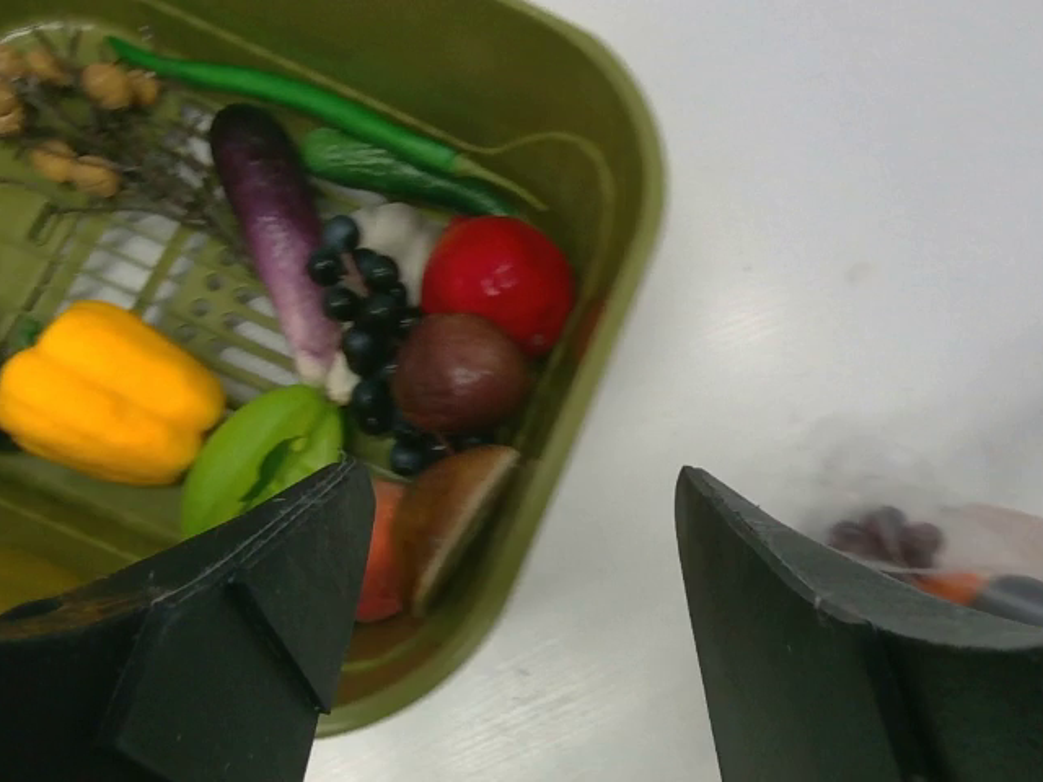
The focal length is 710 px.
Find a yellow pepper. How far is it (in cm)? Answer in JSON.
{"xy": [108, 403], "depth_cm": 30.0}
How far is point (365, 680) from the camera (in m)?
0.233
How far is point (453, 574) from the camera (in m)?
0.253
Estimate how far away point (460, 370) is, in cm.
28.2
